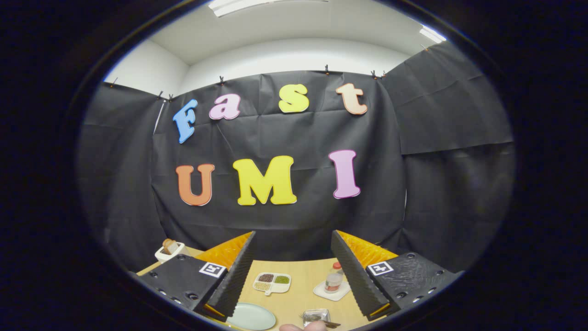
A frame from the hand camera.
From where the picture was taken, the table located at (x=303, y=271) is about 21.6 in away.
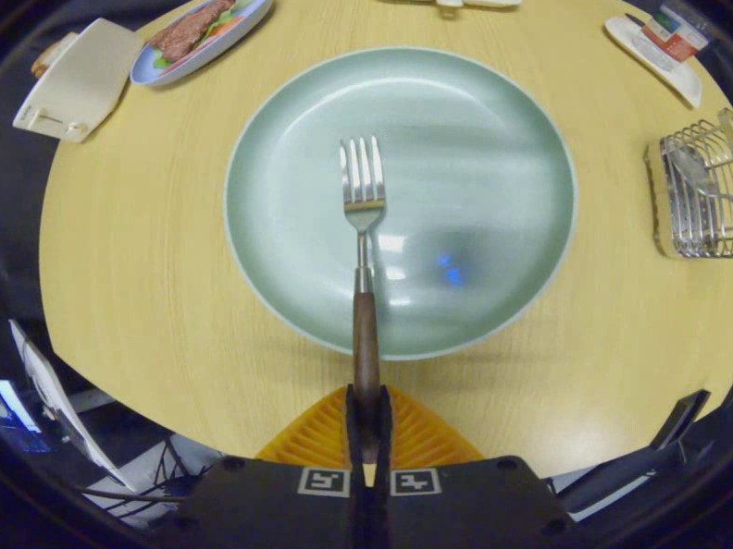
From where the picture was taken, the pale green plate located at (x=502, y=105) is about 5.6 in away.
